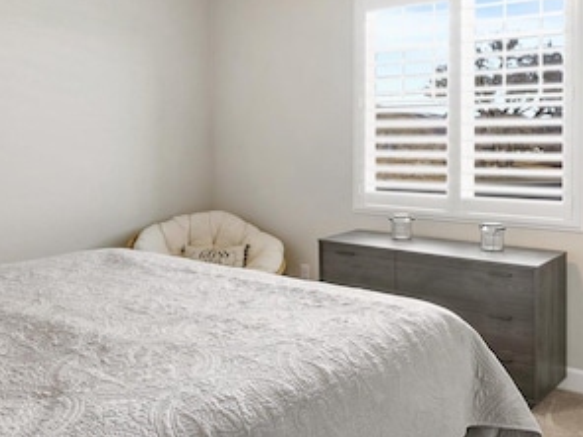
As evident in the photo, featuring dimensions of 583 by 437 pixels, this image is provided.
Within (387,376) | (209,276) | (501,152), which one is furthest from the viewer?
(501,152)

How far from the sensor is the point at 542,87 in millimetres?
3540

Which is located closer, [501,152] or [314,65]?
[501,152]

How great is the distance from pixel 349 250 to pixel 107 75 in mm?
1934

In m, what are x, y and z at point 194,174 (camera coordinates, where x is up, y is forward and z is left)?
(0.34, 5.00, 0.72)

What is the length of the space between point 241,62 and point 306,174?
0.99 metres

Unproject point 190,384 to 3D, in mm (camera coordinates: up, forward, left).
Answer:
(-349, 1494, 218)

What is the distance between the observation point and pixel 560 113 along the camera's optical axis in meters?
3.52

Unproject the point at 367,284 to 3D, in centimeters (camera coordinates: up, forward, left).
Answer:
(-35, 381, -41)

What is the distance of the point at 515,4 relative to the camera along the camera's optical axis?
11.8 ft

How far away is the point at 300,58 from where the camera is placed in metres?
4.51

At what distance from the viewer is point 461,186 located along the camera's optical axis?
3883 millimetres

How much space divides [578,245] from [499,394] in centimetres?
172

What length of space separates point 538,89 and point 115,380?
2821 millimetres

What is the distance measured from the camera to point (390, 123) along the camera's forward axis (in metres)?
4.16

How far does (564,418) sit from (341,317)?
6.01 ft

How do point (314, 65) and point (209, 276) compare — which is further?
point (314, 65)

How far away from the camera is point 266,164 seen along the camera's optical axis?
4.80 meters

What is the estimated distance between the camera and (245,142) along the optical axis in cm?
491

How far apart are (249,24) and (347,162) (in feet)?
4.22

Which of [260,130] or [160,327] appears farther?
[260,130]

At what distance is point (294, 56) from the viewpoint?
4540 mm

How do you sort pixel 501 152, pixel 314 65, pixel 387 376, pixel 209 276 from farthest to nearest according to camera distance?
pixel 314 65, pixel 501 152, pixel 209 276, pixel 387 376
